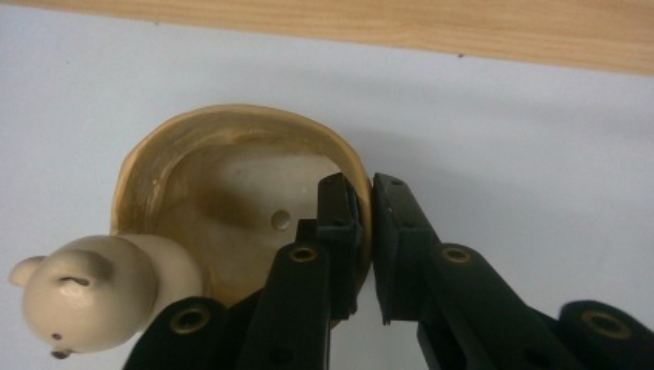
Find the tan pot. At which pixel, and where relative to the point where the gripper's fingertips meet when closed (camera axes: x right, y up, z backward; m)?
(232,208), offset (-0.045, -0.003, -0.016)

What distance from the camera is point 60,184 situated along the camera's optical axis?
20.0 cm

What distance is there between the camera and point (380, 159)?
17.7 cm

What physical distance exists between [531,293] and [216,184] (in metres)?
0.142

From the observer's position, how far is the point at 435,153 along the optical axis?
17.3 cm

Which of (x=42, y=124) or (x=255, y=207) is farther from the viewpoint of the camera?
(x=42, y=124)

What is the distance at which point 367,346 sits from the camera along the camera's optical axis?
0.152 meters

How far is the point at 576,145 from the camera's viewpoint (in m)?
0.165

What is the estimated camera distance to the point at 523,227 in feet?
0.516

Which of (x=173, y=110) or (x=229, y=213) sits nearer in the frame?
(x=229, y=213)

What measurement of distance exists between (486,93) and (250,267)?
0.490ft

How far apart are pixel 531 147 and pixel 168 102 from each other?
207 millimetres

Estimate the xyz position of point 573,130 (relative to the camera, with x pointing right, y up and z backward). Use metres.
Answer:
(0.124, 0.027, -0.167)

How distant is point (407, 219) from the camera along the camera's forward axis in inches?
3.07

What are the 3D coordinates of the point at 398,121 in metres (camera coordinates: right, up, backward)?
(0.039, 0.034, -0.182)

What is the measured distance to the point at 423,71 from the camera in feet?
0.617

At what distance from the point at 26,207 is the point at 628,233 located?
31.9cm

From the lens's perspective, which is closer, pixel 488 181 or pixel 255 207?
pixel 255 207
